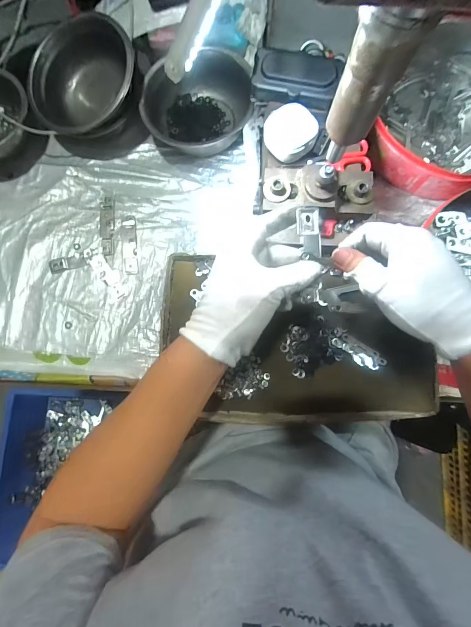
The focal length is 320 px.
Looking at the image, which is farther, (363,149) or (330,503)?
(363,149)

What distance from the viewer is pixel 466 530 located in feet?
3.010

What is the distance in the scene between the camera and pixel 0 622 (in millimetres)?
199

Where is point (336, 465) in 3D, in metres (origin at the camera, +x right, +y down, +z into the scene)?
(0.102, 0.154, 0.323)

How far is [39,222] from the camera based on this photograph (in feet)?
1.557

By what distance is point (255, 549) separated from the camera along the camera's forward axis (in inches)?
8.39

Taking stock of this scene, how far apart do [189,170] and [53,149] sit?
0.711 ft

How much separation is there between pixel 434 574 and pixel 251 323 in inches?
8.07

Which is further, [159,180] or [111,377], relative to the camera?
[159,180]

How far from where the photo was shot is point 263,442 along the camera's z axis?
1.277ft

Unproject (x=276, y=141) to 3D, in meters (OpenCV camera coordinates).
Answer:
(0.046, -0.192, 0.355)

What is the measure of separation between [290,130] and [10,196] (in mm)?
426

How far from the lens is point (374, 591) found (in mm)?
196

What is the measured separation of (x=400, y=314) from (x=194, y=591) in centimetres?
23.5

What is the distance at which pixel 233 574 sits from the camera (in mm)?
199

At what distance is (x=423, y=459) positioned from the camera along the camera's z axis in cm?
101.8

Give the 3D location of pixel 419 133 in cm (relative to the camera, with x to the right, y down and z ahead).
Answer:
(28.5, -27.9, 49.1)

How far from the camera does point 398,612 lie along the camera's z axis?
187 millimetres

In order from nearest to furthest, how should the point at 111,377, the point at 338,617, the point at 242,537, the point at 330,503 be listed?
1. the point at 338,617
2. the point at 242,537
3. the point at 330,503
4. the point at 111,377

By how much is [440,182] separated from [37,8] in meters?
0.624

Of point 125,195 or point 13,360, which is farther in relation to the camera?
point 125,195

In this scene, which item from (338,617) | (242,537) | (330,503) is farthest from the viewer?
(330,503)

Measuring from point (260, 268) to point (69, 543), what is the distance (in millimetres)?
264
